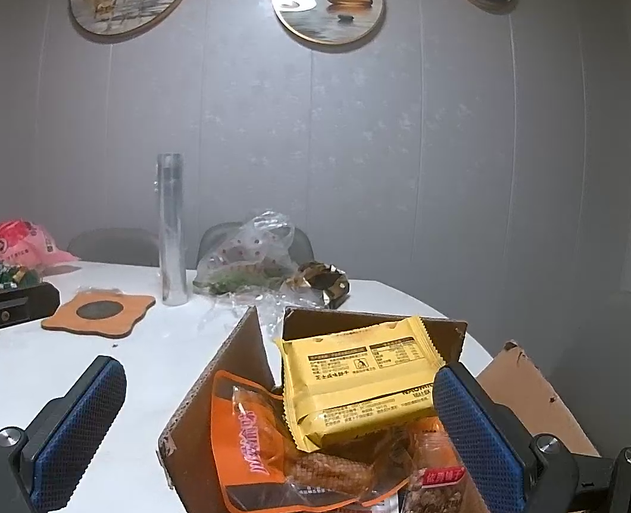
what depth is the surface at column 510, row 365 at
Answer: approximately 22.5 cm
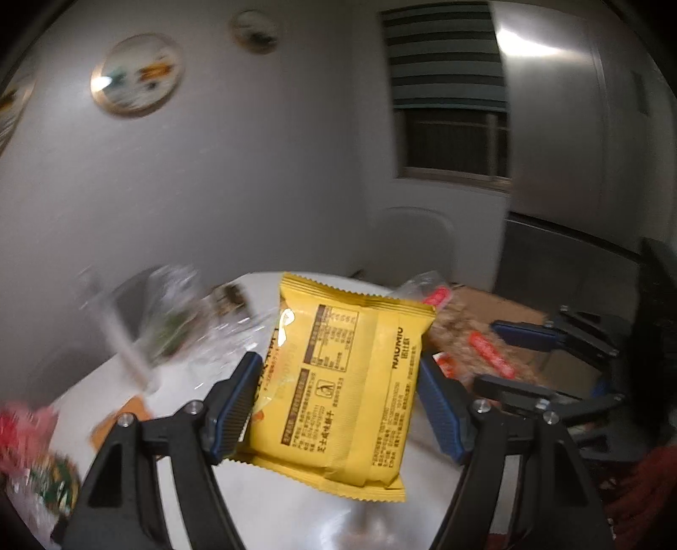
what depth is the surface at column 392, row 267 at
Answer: approximately 122.5 cm
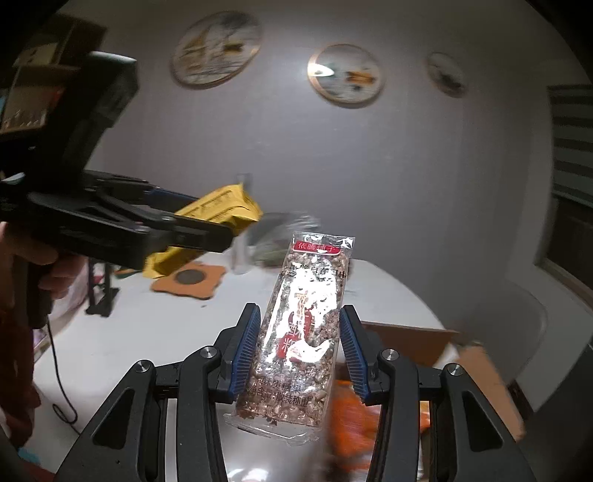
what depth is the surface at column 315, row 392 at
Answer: approximately 9.9 cm
